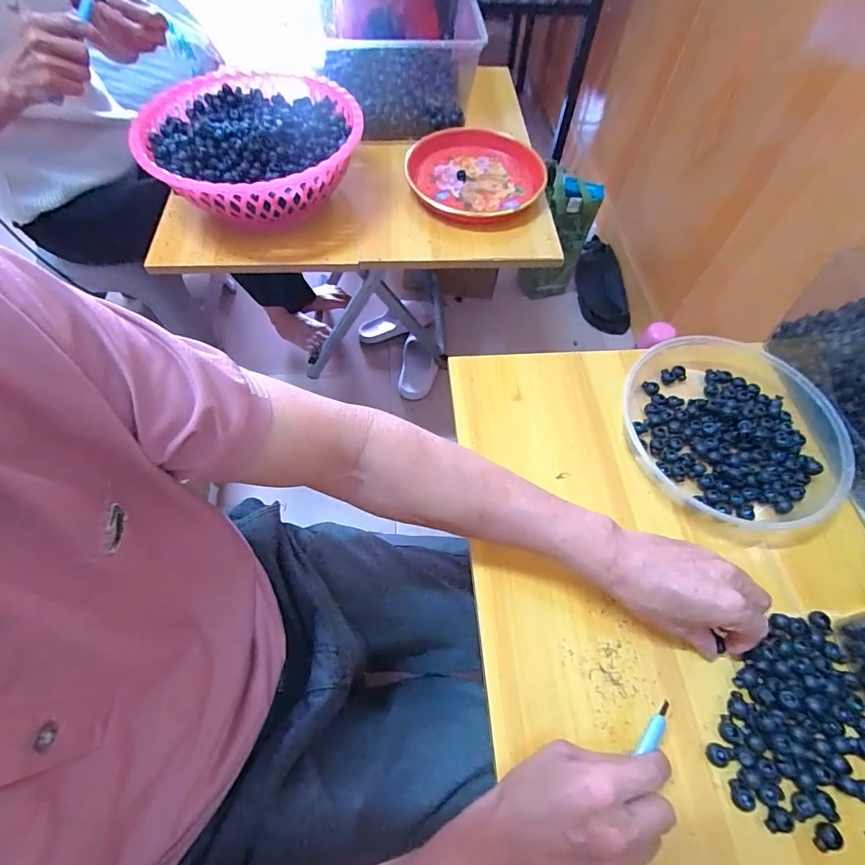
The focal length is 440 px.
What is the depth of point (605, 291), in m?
1.27
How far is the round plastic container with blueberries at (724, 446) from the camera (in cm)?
48.1
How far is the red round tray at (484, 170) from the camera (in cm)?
70.0
